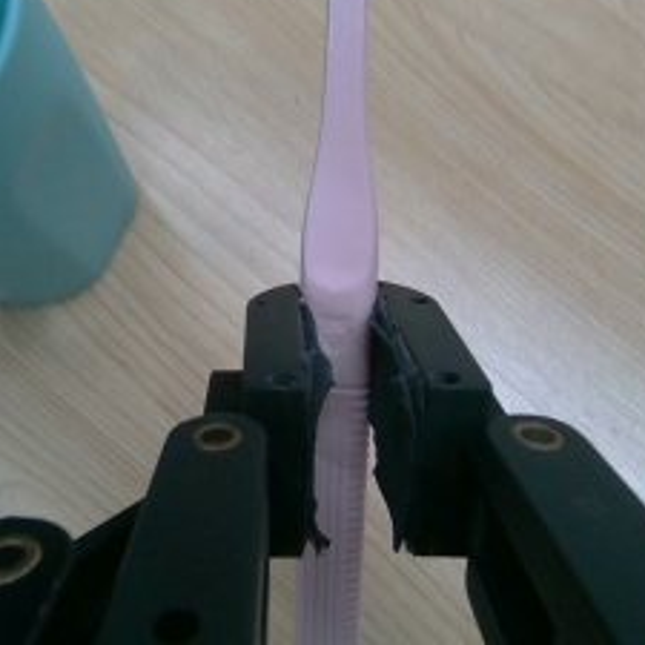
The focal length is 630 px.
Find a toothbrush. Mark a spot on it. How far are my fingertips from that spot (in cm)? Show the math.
Where the fingertips would meet: at (332, 336), depth: about 11.2 cm
Toothbrush: at (339, 213), depth: about 9.8 cm
Forward = object depth - fingertip depth = 9.8 - 11.2 = -1.4 cm
Right of the fingertips: about 0.0 cm
Down from the fingertips: about -2.0 cm
Total distance = sqrt(forward^2 + right^2 + down^2) = sqrt((-1.4)^2 + 0.0^2 + (-2.0)^2) = 2.4 cm
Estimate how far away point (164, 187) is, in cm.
23.3
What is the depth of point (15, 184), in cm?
15.6
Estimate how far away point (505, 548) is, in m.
0.067
